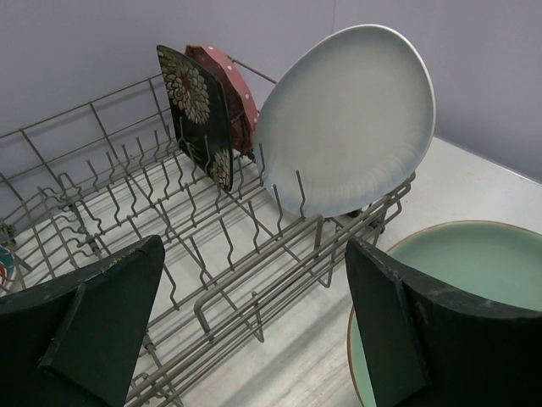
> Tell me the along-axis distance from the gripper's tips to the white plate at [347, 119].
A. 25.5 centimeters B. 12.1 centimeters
A
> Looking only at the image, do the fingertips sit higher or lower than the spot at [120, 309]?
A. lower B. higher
B
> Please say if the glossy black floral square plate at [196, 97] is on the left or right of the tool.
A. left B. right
A
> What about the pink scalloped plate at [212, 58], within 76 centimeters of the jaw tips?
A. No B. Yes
B
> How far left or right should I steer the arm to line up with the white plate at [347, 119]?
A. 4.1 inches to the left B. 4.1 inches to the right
B
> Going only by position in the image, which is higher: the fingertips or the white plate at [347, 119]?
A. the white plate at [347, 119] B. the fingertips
A
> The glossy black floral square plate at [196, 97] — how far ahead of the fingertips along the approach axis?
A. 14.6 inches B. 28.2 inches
A
